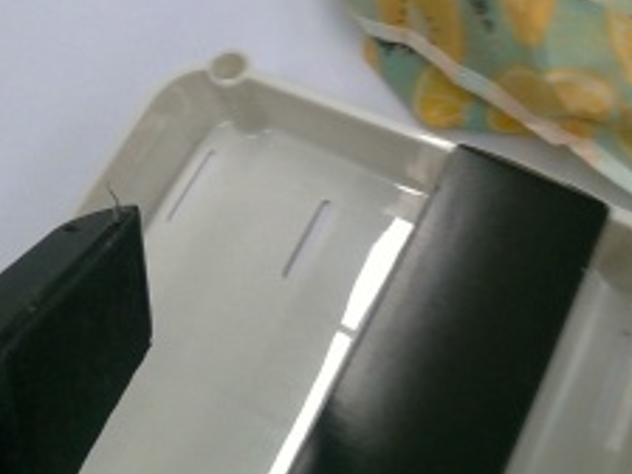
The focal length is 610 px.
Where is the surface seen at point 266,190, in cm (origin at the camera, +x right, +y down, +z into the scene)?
(-2.0, -1.9, 25.0)

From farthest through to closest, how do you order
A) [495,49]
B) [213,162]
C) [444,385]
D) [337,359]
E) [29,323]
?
[213,162] → [337,359] → [495,49] → [444,385] → [29,323]

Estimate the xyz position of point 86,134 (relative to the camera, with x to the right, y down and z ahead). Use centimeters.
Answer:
(-10.3, -4.6, 27.4)

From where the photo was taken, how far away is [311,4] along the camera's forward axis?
278 mm

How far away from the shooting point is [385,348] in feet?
0.549

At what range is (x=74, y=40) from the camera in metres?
0.293

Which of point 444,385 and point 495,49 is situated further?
point 495,49

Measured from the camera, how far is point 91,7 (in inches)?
11.74

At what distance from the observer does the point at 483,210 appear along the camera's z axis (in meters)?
0.174

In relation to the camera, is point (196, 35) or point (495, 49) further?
point (196, 35)

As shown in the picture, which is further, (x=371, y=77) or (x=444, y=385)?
(x=371, y=77)

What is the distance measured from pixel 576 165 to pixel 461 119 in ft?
0.157

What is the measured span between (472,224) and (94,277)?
0.389 ft

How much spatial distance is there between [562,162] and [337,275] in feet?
0.322

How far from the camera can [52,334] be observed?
0.071 m

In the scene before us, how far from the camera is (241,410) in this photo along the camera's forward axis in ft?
0.734

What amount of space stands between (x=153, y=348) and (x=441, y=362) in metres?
0.120

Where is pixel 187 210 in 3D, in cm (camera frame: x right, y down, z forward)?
(-5.2, -1.1, 25.3)

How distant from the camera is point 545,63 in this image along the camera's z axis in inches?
7.28

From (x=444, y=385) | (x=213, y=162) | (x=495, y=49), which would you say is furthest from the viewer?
(x=213, y=162)

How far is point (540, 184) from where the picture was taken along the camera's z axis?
0.567 feet

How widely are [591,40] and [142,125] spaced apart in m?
0.159
